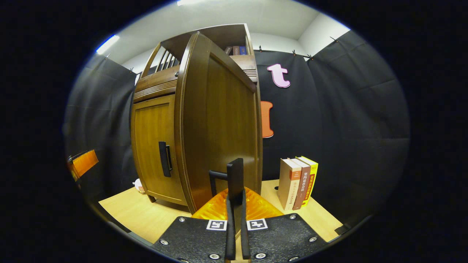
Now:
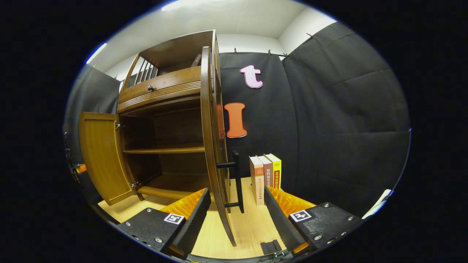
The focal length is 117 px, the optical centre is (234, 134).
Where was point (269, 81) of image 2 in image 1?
[296, 81]
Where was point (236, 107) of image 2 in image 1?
[264, 106]
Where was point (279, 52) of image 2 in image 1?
[303, 53]
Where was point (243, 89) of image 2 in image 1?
[271, 87]
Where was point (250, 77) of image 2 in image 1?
[277, 76]
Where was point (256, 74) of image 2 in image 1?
[283, 73]
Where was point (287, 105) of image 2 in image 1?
[314, 107]
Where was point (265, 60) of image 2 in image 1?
[291, 60]
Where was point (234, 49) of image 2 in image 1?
[259, 47]
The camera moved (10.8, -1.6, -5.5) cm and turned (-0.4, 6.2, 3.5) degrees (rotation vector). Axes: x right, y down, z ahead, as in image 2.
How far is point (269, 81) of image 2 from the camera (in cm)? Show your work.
Match in image 1: (296, 81)
Lens distortion: too large to triangulate
Depth ≈ 97.6 cm
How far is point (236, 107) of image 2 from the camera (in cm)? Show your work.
Match in image 1: (264, 106)
Lens distortion: too large to triangulate
Depth ≈ 97.9 cm
